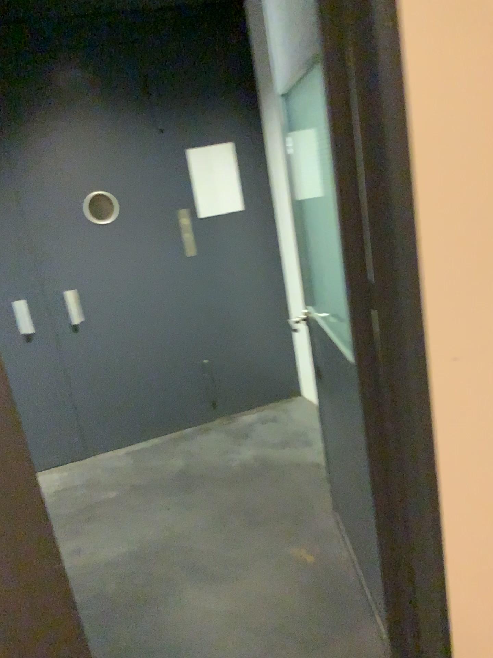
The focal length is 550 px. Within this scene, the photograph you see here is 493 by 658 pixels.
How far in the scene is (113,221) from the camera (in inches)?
133

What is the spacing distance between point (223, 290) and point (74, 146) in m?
1.27

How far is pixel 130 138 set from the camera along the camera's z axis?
10.8 ft

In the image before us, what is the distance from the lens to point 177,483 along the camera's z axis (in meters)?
3.07

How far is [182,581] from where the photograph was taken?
90.7 inches

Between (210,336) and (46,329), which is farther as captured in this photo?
(210,336)

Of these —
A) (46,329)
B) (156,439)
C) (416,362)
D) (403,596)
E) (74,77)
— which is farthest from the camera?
(156,439)

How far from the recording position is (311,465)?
305cm

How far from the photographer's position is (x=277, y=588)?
2.17 m

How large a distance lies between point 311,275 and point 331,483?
194cm

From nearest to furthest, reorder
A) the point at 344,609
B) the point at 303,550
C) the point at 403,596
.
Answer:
the point at 403,596
the point at 344,609
the point at 303,550

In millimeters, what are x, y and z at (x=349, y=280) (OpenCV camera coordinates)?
(265, -106, 1399)

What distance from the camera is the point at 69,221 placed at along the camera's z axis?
129 inches

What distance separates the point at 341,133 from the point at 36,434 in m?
2.96

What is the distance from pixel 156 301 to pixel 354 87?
2.53m

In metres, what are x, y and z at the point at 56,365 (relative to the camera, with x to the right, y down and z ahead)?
(-1.18, 0.27, 3.44)

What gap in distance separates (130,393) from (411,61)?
2.93 meters

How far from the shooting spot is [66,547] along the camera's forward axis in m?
2.66

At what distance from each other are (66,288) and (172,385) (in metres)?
0.94

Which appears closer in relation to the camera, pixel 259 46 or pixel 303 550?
pixel 259 46

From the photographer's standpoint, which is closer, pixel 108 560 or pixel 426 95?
pixel 426 95

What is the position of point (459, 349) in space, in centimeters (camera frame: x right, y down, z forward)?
(51, 7, 131)

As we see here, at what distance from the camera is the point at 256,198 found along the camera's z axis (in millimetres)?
3646
